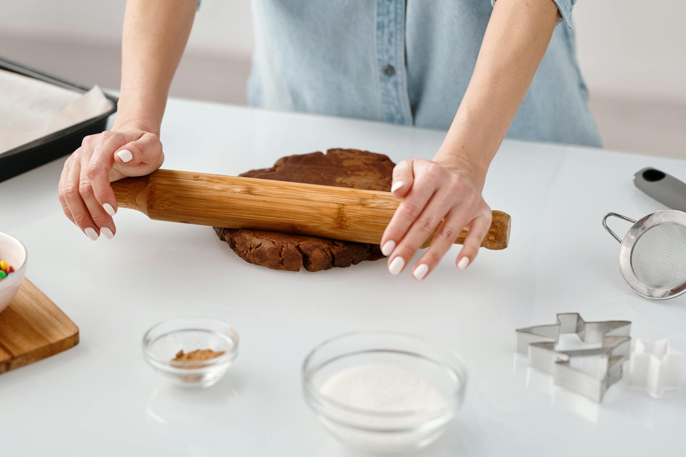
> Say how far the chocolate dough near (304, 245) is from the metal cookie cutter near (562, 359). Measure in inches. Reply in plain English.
Best guess: 10.5 in.
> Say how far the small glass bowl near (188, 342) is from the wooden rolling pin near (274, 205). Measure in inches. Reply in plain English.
Best guess: 7.5 in.
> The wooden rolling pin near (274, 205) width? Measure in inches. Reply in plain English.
I'd put it at 1.9 in.
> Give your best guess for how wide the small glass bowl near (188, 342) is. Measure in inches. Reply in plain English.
I'd estimate 3.0 in.
